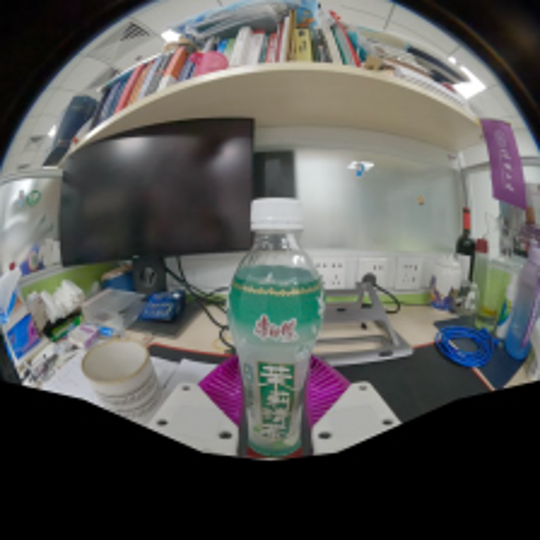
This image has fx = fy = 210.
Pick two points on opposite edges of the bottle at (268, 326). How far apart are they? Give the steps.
Real size ~ 4.4 cm
Edges: (230, 320), (316, 334)
Size in pixels = sqrt((316 - 230)**2 + (334 - 320)**2) = 87 px
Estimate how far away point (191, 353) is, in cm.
32.6
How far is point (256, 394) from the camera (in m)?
0.111
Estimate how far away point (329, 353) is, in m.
0.312
